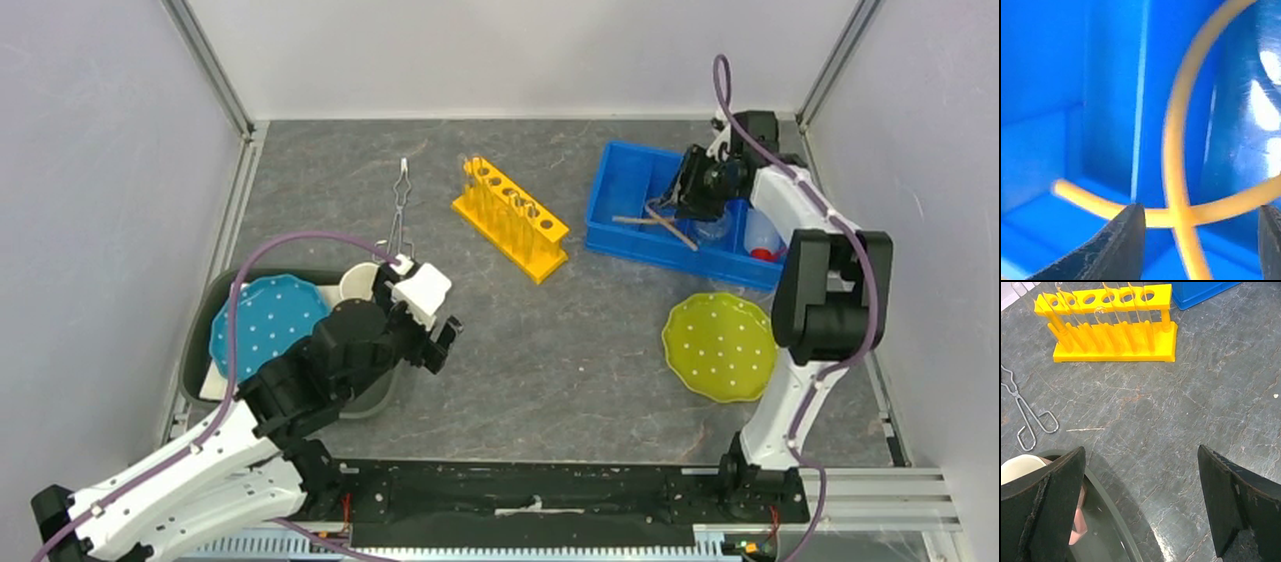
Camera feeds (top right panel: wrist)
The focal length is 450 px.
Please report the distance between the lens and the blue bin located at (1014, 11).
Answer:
approx. 21.2 cm
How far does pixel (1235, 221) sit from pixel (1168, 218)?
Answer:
approx. 6.1 cm
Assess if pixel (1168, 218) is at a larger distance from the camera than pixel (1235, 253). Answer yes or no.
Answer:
no
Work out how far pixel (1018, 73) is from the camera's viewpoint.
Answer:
approx. 22.4 cm
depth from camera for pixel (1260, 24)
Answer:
approx. 19.1 cm
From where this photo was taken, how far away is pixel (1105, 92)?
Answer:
approx. 25.7 cm
